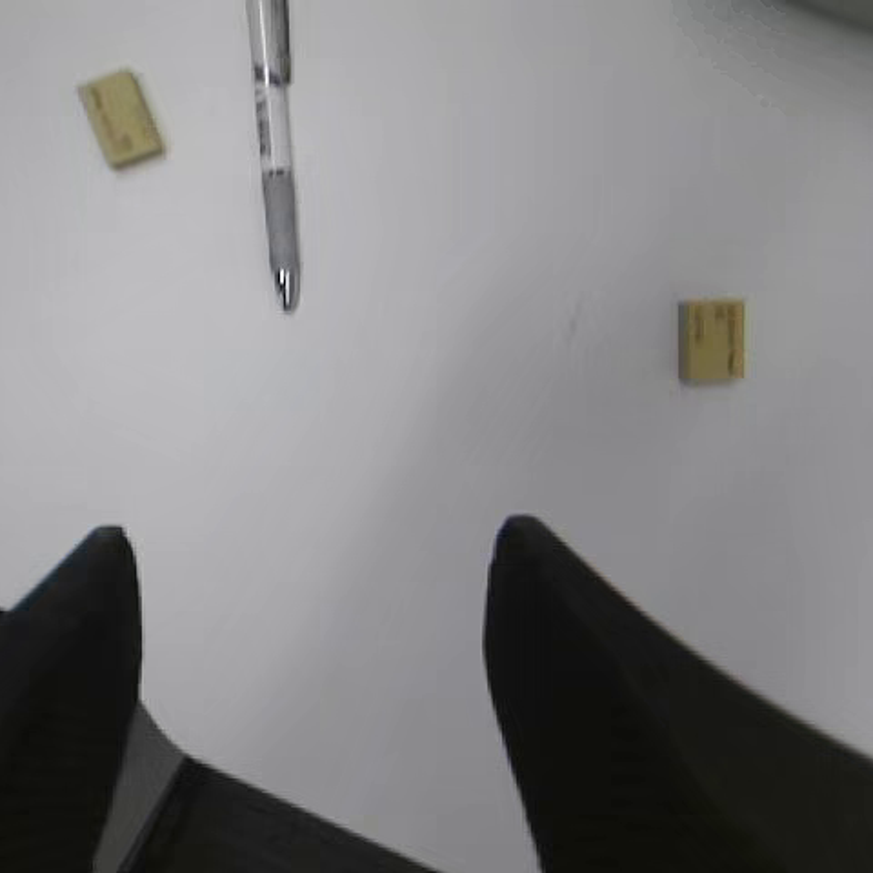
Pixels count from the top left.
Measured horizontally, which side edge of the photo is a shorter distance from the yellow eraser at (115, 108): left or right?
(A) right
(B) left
B
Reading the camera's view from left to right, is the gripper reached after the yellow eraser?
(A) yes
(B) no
A
